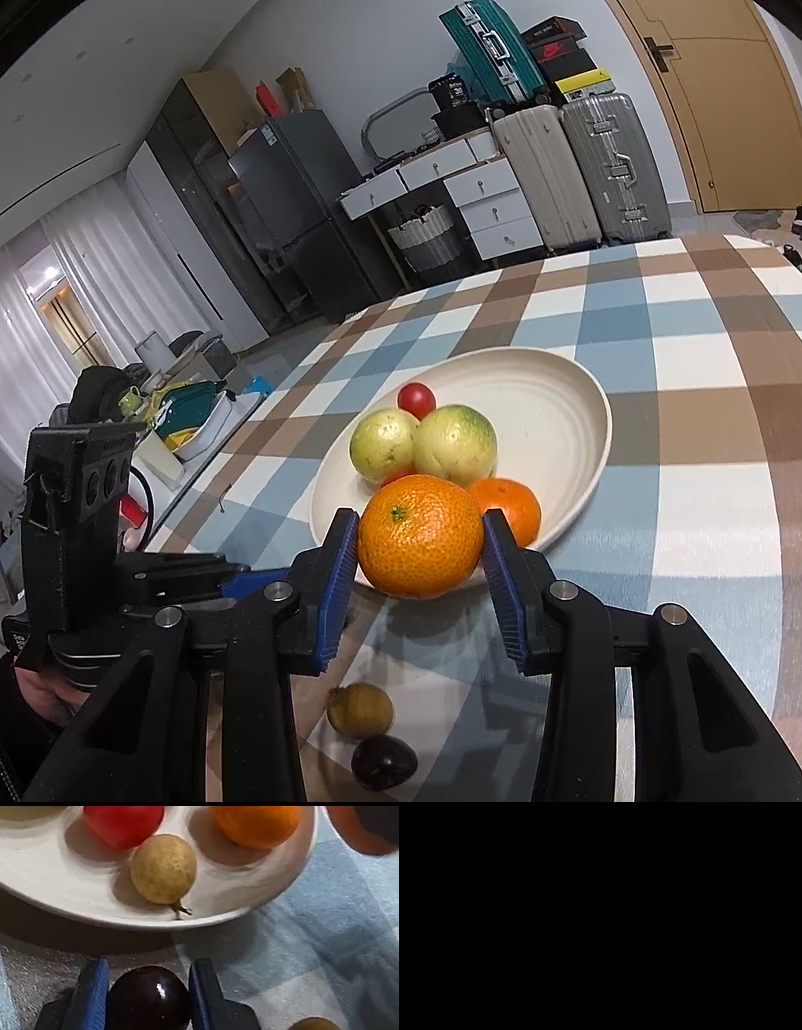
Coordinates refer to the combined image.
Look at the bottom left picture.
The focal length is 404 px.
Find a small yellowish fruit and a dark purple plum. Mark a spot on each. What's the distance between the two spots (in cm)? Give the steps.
Small yellowish fruit: at (163, 869), depth ≈ 14.1 cm
Dark purple plum: at (148, 1005), depth ≈ 11.2 cm
Gap across the image ≈ 3.9 cm
Depth gap = 14.1 - 11.2 = 2.9 cm
Distance = √(gap across the image² + depth gap²) = √(3.9² + 2.9²) = 4.9 cm
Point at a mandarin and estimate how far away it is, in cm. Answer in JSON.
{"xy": [255, 809], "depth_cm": 16.4}
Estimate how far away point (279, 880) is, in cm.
16.0
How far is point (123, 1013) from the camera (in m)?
0.113
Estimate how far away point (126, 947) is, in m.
0.149
